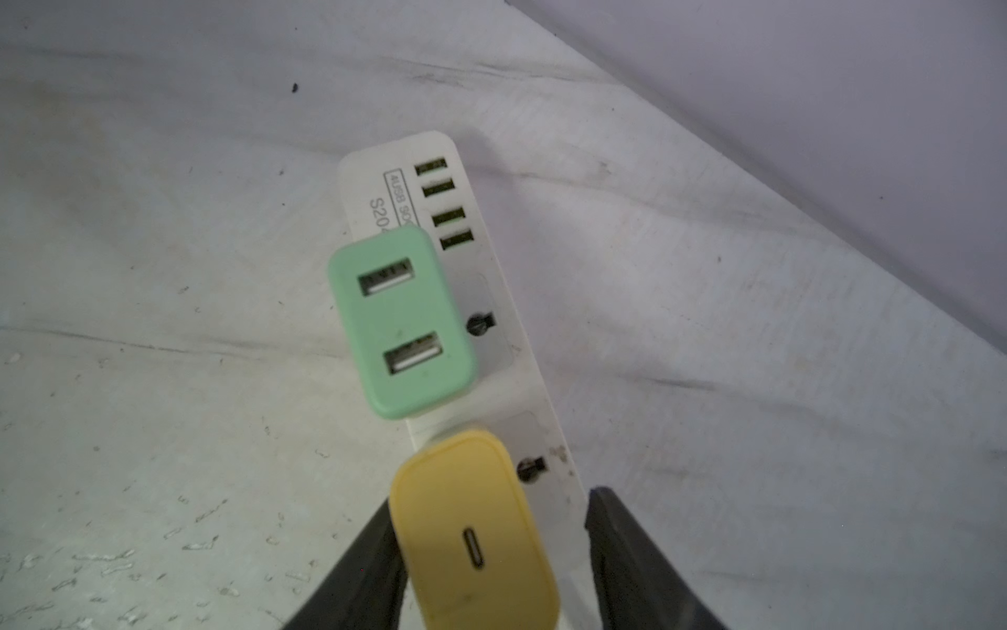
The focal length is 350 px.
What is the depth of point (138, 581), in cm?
12.7
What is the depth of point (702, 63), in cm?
19.4
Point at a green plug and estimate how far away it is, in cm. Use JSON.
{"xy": [400, 322], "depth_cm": 8.2}
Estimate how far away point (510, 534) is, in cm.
7.7
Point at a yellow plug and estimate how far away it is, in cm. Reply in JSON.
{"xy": [473, 524], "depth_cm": 7.7}
